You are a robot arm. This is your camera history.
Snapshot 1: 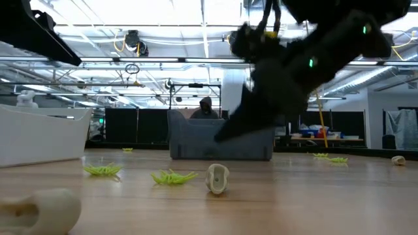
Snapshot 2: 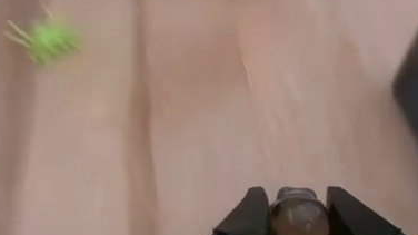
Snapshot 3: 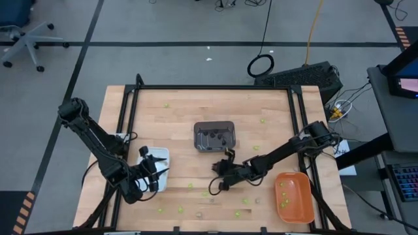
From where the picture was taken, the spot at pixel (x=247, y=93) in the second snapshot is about 17 cm away.
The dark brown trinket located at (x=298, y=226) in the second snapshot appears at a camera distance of 9 cm.
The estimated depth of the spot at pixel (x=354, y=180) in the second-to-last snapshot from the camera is 15 cm.
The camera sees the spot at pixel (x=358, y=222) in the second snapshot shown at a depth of 8 cm.
